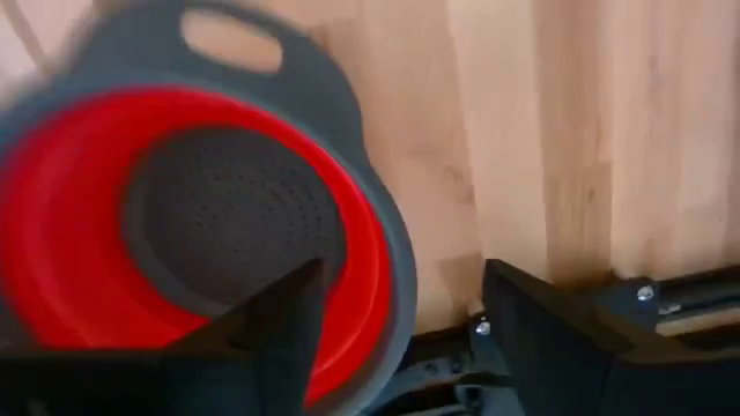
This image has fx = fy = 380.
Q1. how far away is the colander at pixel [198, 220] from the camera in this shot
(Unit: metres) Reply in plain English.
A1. From the lens, the colander at pixel [198, 220] is about 0.208 metres away.

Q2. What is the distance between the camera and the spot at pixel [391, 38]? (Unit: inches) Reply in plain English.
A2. The camera sees the spot at pixel [391, 38] at a depth of 7.8 inches.

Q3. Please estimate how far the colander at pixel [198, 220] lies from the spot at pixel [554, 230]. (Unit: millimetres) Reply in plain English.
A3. The Euclidean distance from the colander at pixel [198, 220] to the spot at pixel [554, 230] measures 218 millimetres.

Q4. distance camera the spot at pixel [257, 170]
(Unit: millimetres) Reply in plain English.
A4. The spot at pixel [257, 170] is at a depth of 199 millimetres.

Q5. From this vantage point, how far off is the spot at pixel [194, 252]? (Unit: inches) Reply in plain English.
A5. In this image, the depth of the spot at pixel [194, 252] is roughly 8.4 inches.

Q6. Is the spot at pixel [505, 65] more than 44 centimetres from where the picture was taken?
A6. No.

